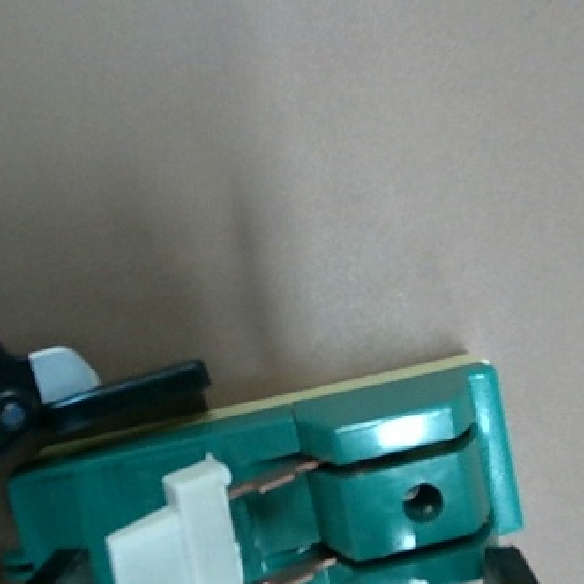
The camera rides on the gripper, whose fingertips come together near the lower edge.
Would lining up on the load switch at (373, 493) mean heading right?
Yes
